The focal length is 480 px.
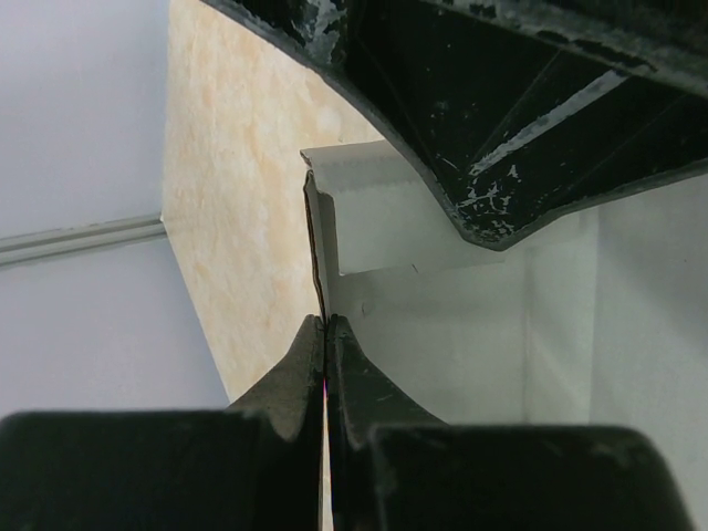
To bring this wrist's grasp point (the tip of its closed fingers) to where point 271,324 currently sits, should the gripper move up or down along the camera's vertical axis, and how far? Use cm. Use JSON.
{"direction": "down", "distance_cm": 3.3}

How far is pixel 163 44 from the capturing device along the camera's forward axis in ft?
1.656

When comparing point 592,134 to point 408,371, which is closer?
point 592,134

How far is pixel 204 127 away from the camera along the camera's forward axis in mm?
452

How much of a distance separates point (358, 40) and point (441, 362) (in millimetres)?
129

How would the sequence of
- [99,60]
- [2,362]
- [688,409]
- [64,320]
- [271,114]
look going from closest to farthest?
[688,409], [271,114], [99,60], [2,362], [64,320]

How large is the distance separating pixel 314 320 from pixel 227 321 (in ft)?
1.376

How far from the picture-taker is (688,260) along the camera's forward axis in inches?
5.17

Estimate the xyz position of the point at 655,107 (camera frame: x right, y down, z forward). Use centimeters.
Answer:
(4.9, -2.6, 7.9)

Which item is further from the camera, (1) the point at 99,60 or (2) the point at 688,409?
(1) the point at 99,60

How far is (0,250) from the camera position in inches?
24.87

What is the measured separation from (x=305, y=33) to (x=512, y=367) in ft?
0.498

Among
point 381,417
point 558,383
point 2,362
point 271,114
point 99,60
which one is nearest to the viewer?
point 381,417

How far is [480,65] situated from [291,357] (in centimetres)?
6.9

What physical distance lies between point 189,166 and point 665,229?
492 mm

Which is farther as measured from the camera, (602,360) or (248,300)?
(248,300)

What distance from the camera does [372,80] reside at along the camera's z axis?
0.273 ft

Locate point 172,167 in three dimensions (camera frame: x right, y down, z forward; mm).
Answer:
(-235, -126, 603)

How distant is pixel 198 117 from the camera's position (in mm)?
459

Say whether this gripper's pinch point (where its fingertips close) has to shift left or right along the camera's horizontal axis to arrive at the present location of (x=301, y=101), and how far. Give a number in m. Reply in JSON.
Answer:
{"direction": "left", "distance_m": 0.024}

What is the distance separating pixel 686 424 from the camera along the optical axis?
141 mm

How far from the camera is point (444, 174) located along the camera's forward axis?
107 millimetres

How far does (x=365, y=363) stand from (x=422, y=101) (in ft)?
0.180

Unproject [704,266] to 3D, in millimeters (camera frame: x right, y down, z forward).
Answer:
(91, 0, 129)

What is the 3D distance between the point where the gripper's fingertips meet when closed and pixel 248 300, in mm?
321

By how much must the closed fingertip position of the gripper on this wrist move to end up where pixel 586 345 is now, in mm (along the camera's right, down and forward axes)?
(85, 7, 13)

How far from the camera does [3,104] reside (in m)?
0.477
